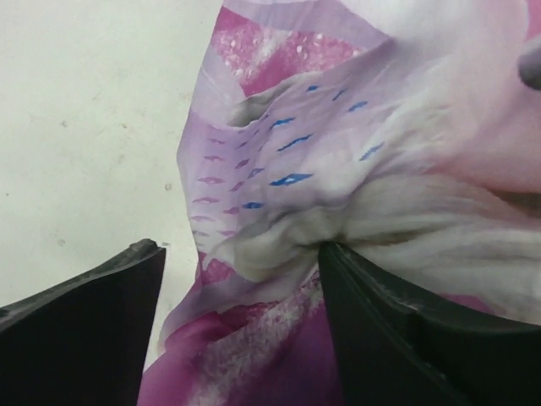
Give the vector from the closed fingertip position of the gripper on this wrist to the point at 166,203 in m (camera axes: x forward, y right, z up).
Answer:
(0.185, -0.084, 0.018)

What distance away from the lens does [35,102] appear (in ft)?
1.223

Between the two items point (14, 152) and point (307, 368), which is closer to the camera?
point (307, 368)

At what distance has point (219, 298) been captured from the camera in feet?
0.467

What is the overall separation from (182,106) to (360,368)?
29.3 cm

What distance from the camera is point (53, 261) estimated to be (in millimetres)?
354

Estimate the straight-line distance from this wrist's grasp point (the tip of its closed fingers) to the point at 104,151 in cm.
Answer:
26.2

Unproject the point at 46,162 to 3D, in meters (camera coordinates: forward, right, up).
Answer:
(0.364, -0.233, 0.042)

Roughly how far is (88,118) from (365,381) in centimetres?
35.9

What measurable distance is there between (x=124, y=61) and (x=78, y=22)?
0.250ft

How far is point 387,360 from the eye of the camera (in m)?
0.082

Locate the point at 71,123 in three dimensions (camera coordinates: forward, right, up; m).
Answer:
(0.362, -0.204, 0.082)

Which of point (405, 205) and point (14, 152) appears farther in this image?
point (14, 152)

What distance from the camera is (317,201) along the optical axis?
0.421 feet

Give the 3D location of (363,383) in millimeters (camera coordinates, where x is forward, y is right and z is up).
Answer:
(98, 25, -48)

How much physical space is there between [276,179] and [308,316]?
0.054m

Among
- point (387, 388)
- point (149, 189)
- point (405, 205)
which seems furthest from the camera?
point (149, 189)

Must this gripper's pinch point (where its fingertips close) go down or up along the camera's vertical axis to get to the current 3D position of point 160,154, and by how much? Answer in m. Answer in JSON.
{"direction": "up", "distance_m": 0.064}

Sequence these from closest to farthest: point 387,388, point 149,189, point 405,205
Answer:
point 387,388 → point 405,205 → point 149,189

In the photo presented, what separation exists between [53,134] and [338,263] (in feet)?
1.172

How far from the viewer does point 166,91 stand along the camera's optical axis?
34.3cm

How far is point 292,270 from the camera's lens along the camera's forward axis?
0.464 ft

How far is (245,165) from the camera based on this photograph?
14.0cm

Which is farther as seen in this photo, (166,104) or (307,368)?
(166,104)

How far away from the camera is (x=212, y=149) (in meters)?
0.147

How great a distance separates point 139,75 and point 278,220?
0.284 m

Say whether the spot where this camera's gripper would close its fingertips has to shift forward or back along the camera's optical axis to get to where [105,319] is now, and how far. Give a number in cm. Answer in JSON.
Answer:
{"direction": "back", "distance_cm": 6.3}
